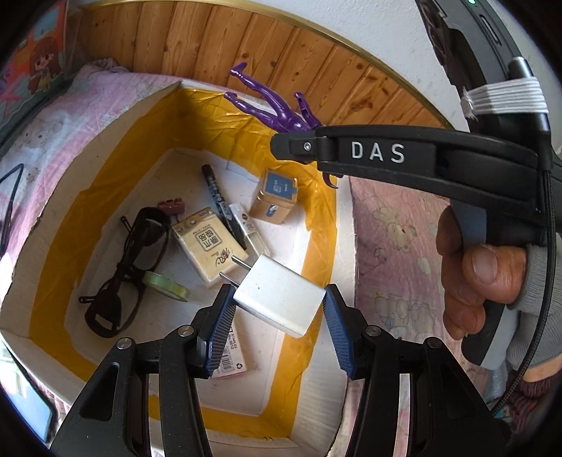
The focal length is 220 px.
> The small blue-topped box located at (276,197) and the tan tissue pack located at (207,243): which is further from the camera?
the small blue-topped box
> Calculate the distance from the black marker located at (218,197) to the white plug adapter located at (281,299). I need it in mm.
190 mm
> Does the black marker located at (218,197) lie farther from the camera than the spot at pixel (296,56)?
no
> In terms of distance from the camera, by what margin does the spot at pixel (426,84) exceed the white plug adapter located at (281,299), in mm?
234 mm
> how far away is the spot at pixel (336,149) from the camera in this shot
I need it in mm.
76 mm
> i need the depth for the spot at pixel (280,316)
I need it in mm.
103 mm
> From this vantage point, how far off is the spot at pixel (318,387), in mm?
124 mm
